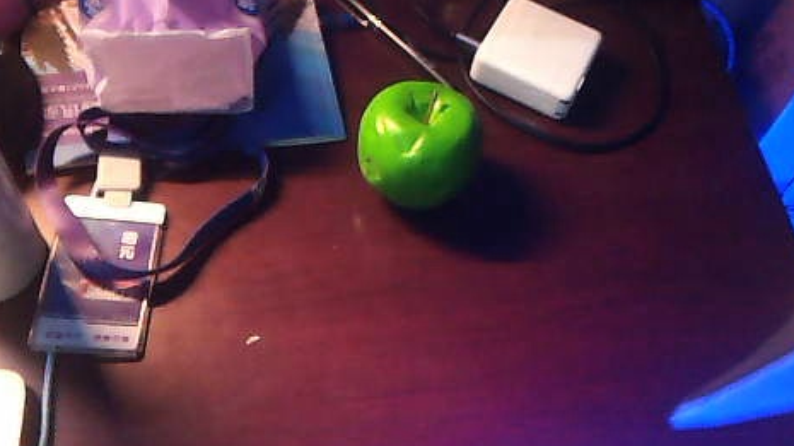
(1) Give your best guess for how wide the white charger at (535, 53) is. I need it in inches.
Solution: ~3.1 in.
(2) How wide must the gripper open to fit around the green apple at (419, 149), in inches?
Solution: ~3.0 in.
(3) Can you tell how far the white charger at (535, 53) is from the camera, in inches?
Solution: ~22.5 in.
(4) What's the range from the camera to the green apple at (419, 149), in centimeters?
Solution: ~46.6 cm.
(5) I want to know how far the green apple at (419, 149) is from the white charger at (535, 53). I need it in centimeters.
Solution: ~16.1 cm.
